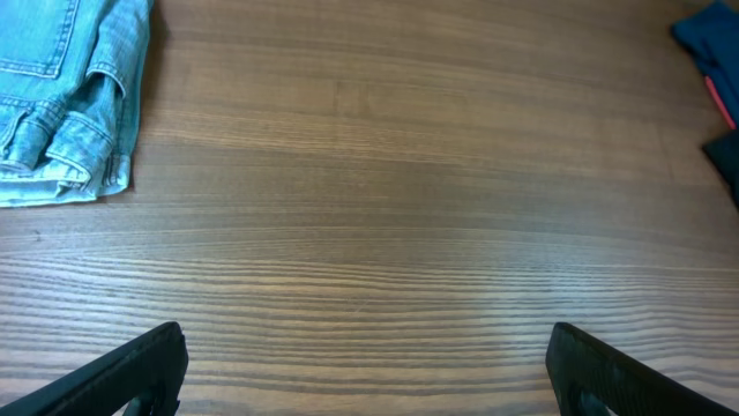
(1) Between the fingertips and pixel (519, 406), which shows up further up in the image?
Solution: the fingertips
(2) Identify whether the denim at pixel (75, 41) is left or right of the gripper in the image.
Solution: left
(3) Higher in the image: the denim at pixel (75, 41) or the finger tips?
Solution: the denim at pixel (75, 41)
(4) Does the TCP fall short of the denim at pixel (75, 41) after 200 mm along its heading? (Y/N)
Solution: Y
